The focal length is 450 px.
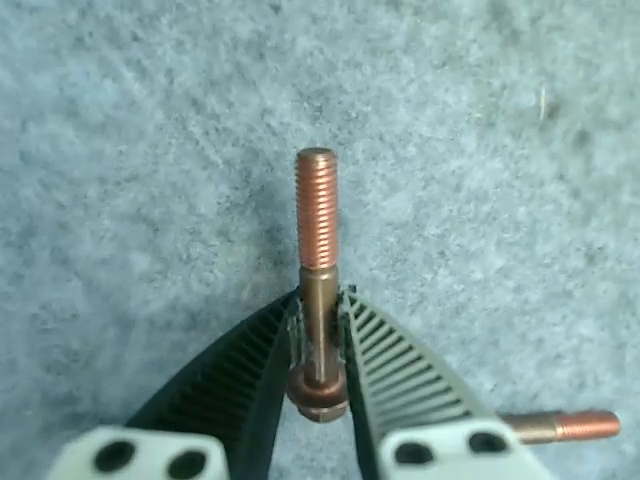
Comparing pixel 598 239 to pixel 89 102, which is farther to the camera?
pixel 598 239

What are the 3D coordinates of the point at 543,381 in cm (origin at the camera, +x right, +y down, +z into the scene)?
(8.1, 5.2, 16.4)

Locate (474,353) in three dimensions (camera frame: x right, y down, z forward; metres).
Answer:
(0.053, 0.039, 0.156)

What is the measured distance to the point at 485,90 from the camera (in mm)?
127

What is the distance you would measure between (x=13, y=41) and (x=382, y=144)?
0.10 m

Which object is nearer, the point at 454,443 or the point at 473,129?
the point at 454,443

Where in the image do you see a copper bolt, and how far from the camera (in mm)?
(317,214), 109 mm

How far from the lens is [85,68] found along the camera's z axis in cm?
11.2

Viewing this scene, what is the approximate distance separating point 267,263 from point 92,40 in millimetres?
73

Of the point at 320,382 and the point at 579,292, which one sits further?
the point at 579,292

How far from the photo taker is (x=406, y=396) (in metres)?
0.09

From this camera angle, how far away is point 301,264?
0.12 m

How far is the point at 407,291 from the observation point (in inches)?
5.68

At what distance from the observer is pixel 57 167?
11.8cm

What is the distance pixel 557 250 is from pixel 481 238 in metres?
0.03

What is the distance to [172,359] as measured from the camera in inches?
5.52

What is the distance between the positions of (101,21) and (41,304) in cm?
7.9

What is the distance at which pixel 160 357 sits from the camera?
139 millimetres
